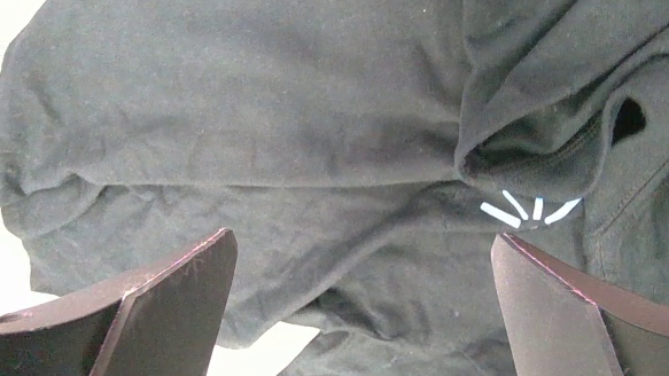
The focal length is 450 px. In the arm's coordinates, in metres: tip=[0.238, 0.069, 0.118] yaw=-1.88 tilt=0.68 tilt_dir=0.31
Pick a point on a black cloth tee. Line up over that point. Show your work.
Black cloth tee: at (286, 81)
Where the gripper would land: (445, 160)
Error right in the image: about -0.098 m
Error up in the image: about 0.035 m
Image right, in the arm's axes = (cos(yaw), sin(yaw)) = (cos(-1.88), sin(-1.88)) = (-0.304, -0.953)
Image up, in the arm's axes = (-sin(yaw), cos(yaw)) = (0.953, -0.304)
Move = error right * image right + error up * image up = -0.098 * (-0.304, -0.953) + 0.035 * (0.953, -0.304) = (0.063, 0.083) m
New position = tip + move = (0.238, 0.069) + (0.063, 0.083) = (0.301, 0.152) m
Distance to move = sqrt(0.063^2 + 0.083^2) = 0.104 m
Lined up before the move (within 0.02 m)? 0.104 >= 0.02, so no
